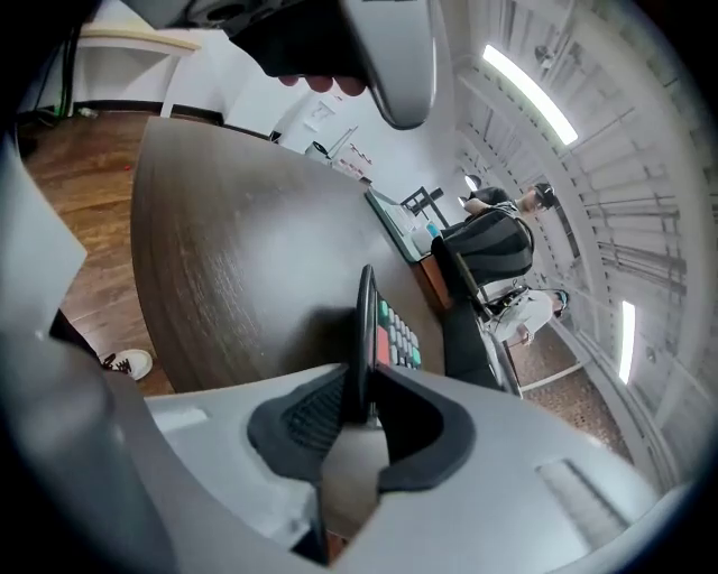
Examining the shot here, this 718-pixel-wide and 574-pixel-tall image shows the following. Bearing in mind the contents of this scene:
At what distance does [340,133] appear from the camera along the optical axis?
6.911 feet

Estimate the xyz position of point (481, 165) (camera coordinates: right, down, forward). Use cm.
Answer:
(344.1, -343.3, 367.9)

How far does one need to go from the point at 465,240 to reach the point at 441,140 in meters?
4.092

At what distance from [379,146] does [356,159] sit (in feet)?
1.726

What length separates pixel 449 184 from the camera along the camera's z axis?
14.072 ft

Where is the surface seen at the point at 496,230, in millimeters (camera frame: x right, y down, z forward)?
(534, -216, 555)

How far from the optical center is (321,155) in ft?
6.466

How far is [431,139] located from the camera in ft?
9.392

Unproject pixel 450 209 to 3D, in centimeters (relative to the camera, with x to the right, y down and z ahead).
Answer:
(267.2, -228.9, 455.6)

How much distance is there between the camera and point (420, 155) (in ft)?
10.672

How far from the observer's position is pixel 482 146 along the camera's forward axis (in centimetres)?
277.9

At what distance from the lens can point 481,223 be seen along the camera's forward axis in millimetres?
605

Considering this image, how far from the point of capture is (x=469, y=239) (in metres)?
0.648

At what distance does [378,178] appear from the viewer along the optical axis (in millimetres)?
3509
